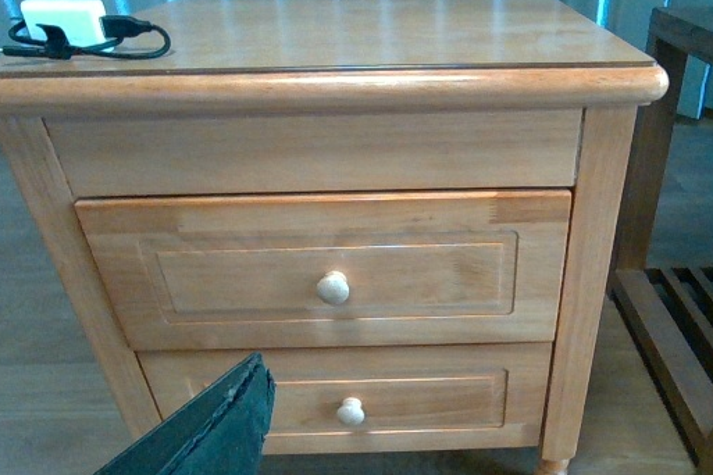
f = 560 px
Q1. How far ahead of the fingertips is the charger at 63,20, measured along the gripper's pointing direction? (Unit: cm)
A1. 32.8 cm.

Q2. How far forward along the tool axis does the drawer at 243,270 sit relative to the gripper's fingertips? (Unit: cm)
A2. 28.5 cm.

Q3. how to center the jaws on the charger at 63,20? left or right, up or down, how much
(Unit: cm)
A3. 26.9 cm to the left and 1.4 cm up.

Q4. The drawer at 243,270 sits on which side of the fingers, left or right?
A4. Left.

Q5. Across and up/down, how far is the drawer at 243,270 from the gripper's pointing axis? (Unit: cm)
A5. 16.0 cm to the left and 16.4 cm down.

